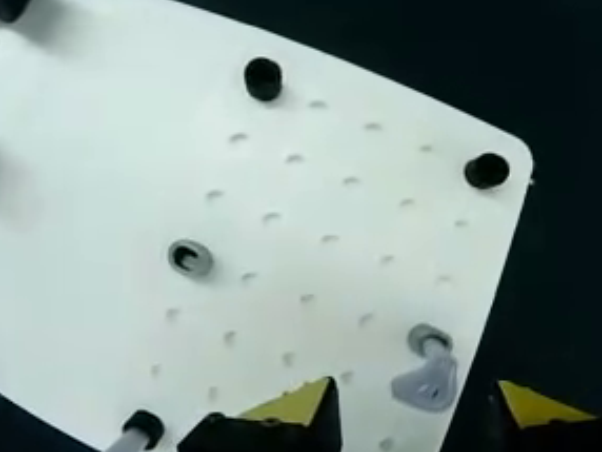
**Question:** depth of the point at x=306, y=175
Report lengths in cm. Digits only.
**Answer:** 14.3

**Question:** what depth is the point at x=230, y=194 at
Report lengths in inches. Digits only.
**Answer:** 5.6

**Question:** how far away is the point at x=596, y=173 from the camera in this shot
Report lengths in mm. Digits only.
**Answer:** 154

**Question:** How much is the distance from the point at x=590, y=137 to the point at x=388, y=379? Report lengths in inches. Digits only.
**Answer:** 5.1

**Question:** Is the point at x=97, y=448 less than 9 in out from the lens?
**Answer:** yes

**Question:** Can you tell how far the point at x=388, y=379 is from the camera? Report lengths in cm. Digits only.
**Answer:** 13.9

